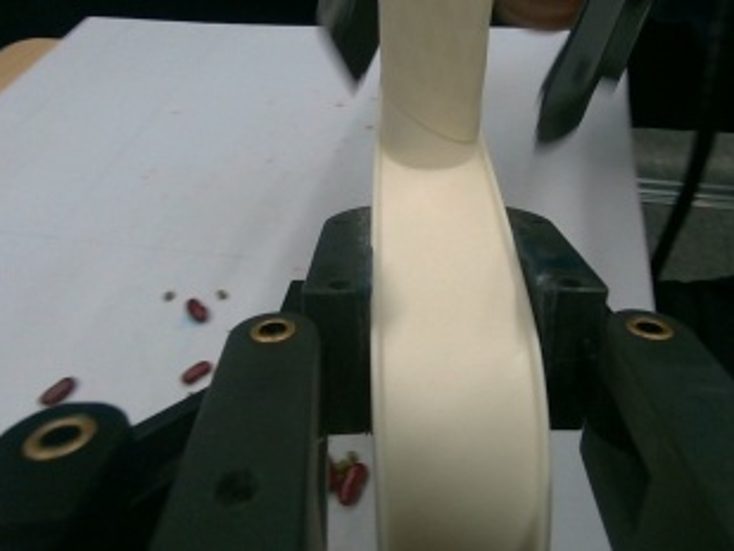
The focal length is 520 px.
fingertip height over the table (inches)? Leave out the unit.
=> 5.0
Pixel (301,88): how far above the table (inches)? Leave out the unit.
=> 0.0
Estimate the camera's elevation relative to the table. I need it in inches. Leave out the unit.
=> 8.2
